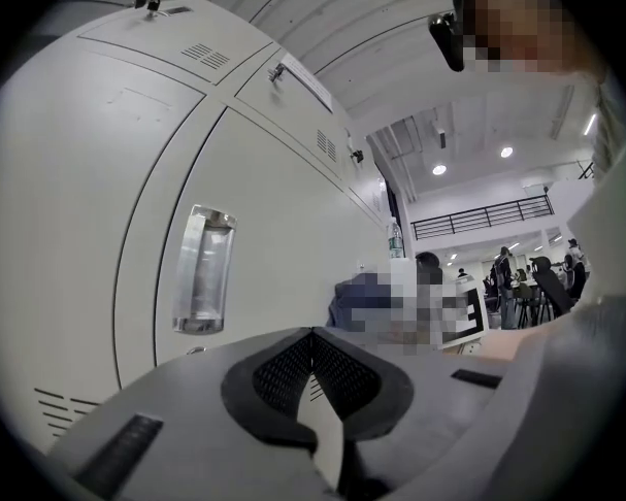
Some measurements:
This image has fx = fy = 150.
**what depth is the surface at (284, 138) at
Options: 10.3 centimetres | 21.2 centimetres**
21.2 centimetres

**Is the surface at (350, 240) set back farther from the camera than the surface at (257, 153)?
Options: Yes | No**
Yes

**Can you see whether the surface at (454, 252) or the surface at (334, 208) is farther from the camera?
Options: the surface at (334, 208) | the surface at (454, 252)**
the surface at (454, 252)

